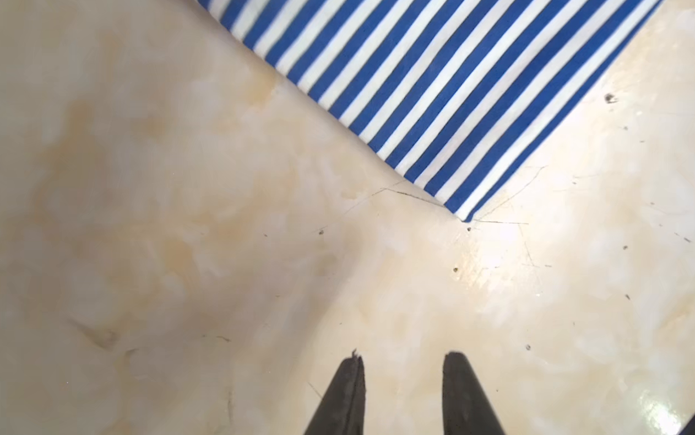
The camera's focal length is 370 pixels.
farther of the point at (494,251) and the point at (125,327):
the point at (125,327)
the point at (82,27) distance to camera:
15.2 cm
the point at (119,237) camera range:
17.2 cm
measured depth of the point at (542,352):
16.3 cm
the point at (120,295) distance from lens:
17.9 cm
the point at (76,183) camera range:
16.9 cm
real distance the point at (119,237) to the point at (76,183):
2.6 cm
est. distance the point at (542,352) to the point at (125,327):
18.4 cm
